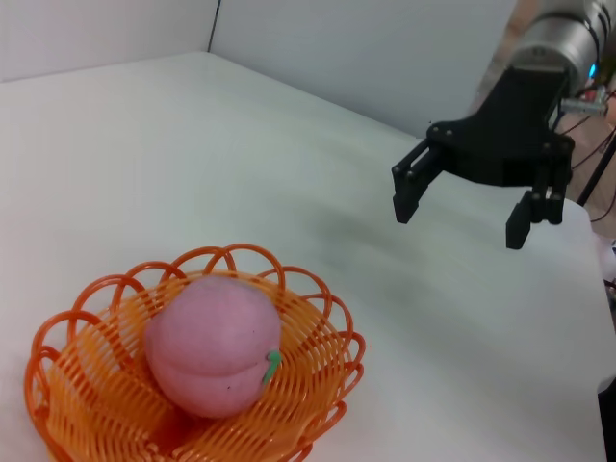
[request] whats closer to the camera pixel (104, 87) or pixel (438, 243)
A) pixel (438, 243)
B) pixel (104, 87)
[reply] A) pixel (438, 243)
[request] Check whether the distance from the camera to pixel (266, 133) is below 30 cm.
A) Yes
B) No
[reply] B) No
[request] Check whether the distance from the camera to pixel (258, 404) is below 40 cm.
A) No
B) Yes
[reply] B) Yes
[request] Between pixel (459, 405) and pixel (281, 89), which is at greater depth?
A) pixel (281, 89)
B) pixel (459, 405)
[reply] A) pixel (281, 89)
